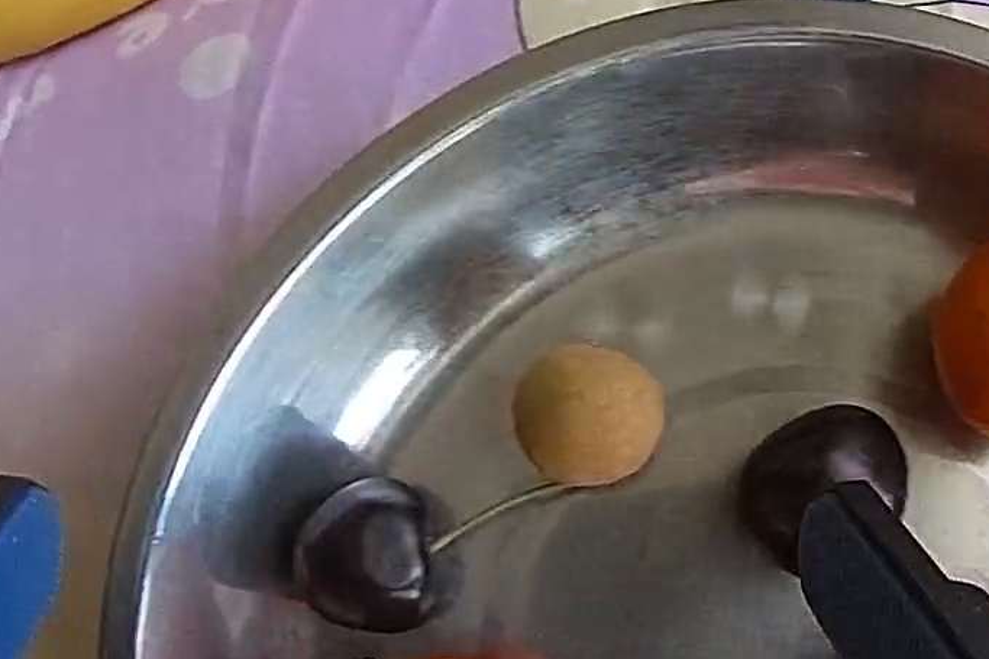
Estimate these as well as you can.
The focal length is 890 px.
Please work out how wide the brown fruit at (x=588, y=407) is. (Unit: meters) 0.026 meters
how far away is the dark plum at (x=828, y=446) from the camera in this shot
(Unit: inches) 5.3 inches
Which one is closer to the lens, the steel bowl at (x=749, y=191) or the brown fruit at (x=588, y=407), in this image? the brown fruit
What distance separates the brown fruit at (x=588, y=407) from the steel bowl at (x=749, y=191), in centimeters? 5.7 centimeters
